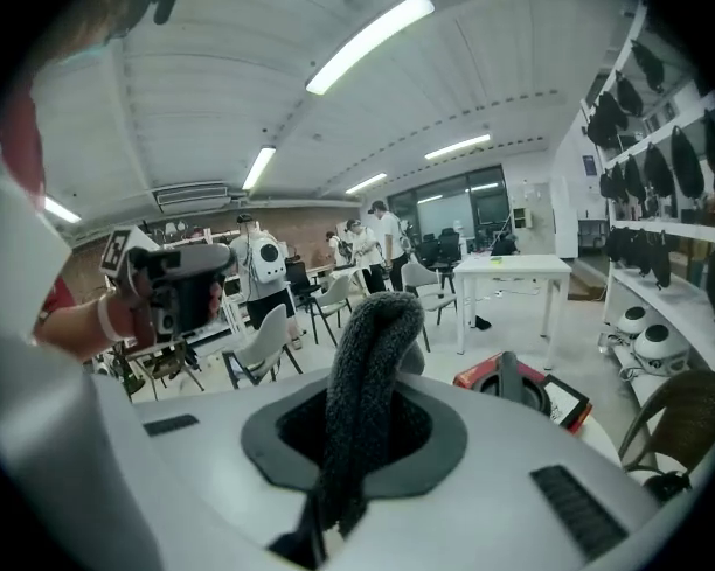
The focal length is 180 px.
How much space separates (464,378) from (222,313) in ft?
12.338

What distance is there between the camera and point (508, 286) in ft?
8.009

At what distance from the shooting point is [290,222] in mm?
4359

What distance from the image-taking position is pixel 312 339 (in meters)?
2.295

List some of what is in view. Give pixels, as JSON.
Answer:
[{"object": "cloth", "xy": [366, 375]}, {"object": "kettle", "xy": [518, 385]}]

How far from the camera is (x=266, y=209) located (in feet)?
12.859

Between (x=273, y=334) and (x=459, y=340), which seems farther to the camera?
(x=459, y=340)

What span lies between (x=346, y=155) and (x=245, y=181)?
6.382ft

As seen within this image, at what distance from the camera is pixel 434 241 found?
421.8cm

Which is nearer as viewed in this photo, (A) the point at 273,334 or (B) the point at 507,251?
(A) the point at 273,334

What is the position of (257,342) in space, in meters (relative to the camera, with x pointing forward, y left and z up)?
(0.925, 0.582, -0.334)

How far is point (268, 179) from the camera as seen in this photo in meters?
3.190

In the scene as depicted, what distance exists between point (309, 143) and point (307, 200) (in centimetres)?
212.3

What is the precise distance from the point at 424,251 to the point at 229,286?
4.573 m

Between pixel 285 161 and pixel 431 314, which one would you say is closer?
pixel 431 314

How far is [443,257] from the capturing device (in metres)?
4.139

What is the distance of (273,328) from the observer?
1.018m

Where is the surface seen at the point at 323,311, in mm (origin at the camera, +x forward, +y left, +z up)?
(1954, 389, -290)
